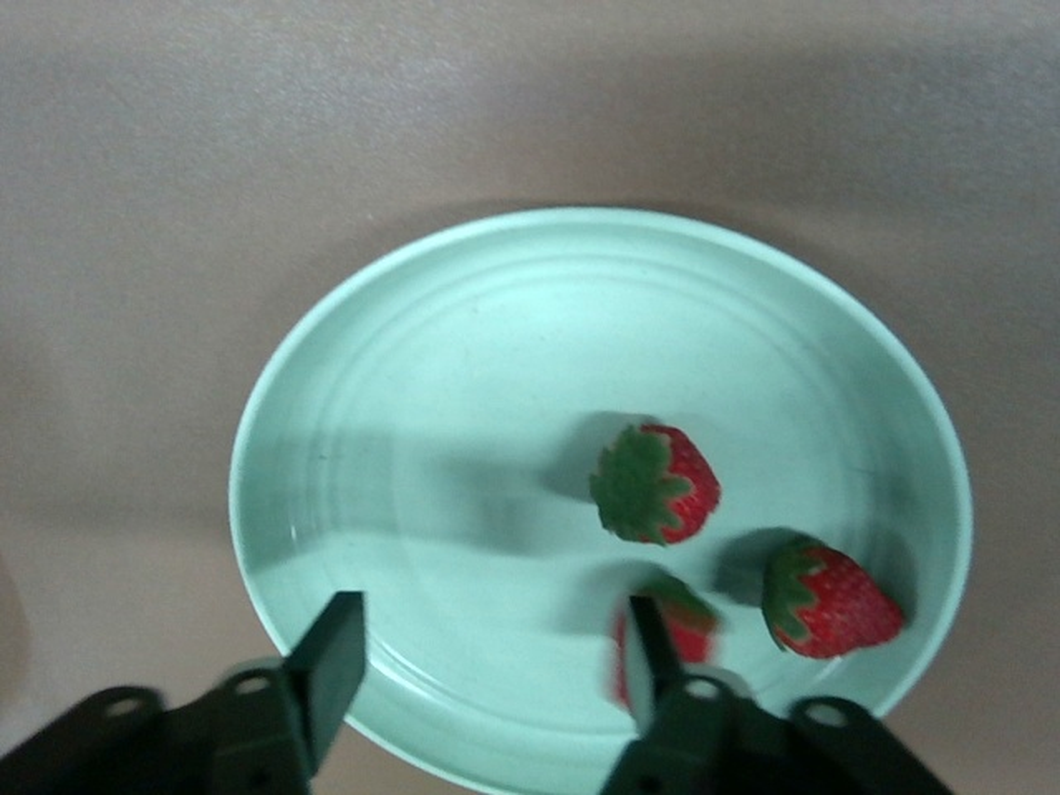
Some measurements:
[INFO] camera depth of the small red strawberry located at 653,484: 16.4 centimetres
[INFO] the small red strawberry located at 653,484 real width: 3.2 centimetres
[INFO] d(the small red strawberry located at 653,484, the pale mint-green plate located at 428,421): 6.6 centimetres
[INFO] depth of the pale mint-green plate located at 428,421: 18.4 centimetres
